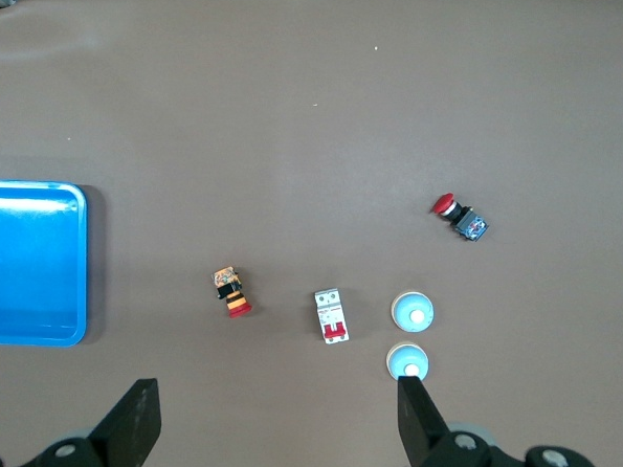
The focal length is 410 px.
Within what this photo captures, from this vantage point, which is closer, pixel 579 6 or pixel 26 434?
pixel 579 6

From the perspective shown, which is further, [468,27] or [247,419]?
[247,419]

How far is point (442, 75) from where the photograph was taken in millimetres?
628

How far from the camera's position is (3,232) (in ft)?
2.155

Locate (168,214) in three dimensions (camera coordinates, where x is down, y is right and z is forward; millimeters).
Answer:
(-31, -232, 651)

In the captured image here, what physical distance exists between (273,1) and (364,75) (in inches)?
7.24

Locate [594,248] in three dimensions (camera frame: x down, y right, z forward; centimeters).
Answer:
(2.4, 44.0, 63.2)

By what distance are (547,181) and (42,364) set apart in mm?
876

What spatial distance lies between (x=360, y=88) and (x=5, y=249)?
637 mm

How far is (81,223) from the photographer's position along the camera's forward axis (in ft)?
2.043

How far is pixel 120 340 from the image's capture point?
2.177 feet

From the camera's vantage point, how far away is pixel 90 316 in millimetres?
663

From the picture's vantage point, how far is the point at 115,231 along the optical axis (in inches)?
25.79

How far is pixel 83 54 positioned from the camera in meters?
0.643

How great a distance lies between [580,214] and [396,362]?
368 millimetres

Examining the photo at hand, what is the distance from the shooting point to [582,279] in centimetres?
63.5

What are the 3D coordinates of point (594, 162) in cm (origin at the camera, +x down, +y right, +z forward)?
(-10.9, 43.6, 62.6)

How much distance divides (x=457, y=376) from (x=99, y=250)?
0.616m

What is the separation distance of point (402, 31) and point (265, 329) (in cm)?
51.5

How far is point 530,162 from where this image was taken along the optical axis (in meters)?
0.630
